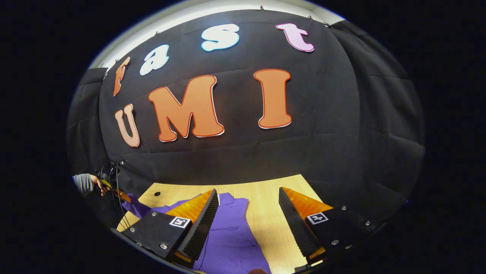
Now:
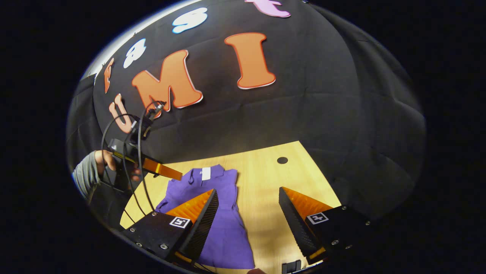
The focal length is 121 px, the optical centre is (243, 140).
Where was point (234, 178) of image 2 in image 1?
[244, 206]
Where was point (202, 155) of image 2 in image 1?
[210, 181]
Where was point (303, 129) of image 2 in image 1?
[306, 164]
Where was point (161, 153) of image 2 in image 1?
[167, 174]
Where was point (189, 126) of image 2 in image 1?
[203, 155]
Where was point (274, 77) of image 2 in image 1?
[291, 119]
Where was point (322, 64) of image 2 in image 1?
[331, 106]
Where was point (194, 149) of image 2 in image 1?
[203, 176]
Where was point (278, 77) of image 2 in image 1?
[294, 118]
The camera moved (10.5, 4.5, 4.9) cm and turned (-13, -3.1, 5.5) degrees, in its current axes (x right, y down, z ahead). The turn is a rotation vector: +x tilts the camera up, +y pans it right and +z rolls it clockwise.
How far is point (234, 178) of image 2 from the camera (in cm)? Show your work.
Same point in image 1: (244, 206)
Lens distortion: too large to triangulate
Depth by eye ≈ 50.2 cm
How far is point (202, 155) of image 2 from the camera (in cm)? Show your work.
Same point in image 1: (210, 181)
Lens distortion: too large to triangulate
Depth by eye ≈ 71.6 cm
